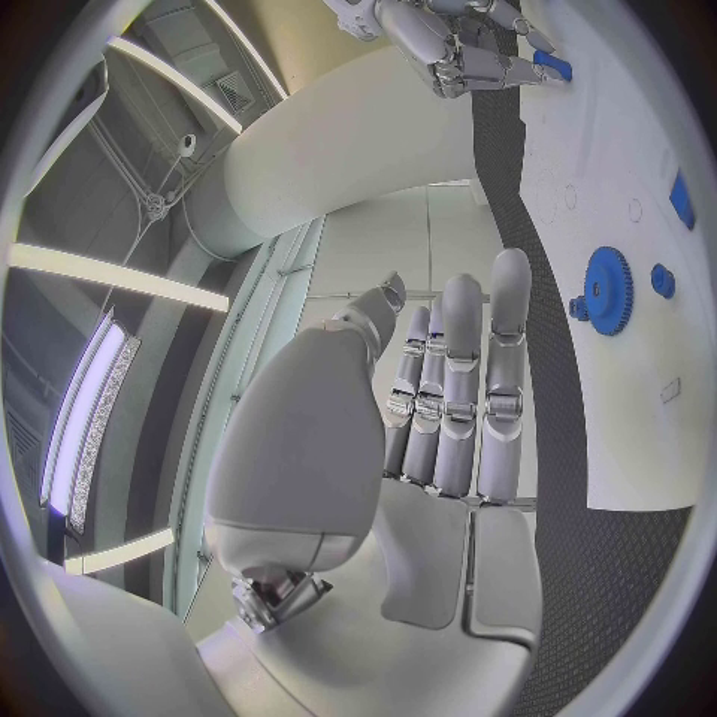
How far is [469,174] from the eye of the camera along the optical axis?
35.64 inches

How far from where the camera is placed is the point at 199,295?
3.451ft

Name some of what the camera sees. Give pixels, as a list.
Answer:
- board [628, 404]

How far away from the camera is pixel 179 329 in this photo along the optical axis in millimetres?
1147

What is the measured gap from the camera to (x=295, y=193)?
118.0 cm

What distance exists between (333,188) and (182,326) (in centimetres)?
134.6

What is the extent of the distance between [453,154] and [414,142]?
220 millimetres

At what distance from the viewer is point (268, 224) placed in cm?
141.0

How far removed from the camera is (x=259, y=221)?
1.376m

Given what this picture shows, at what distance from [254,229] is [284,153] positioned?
66.5 cm

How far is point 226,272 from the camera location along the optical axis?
1708mm

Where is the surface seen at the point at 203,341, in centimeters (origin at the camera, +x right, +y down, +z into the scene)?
(-120.8, -12.0, 128.9)

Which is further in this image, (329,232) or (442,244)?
(329,232)

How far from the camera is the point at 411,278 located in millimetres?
1150

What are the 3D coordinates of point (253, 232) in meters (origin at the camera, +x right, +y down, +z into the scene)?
(-0.921, -0.877, 1.465)

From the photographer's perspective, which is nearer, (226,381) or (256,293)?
(226,381)

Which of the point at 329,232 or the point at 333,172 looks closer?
the point at 333,172

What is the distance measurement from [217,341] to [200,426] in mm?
494
